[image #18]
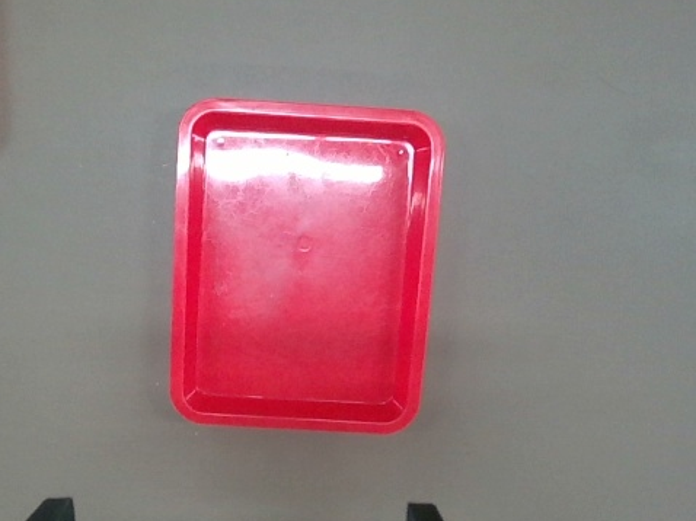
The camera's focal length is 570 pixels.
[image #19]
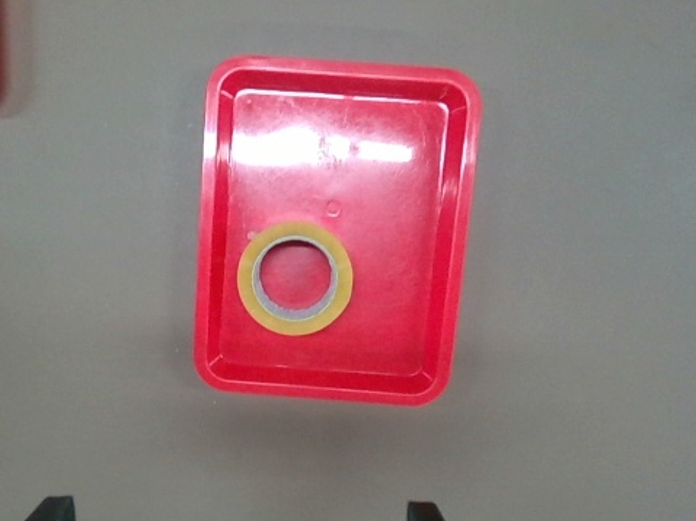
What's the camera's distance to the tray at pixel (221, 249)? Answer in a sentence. I'd say 23 in.
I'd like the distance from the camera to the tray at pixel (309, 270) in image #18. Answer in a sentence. Its depth is about 24 in.
